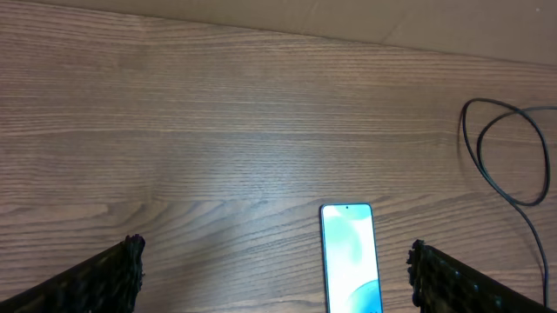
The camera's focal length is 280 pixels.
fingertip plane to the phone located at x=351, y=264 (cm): 20.0
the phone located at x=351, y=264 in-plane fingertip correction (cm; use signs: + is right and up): 9.5, -21.8
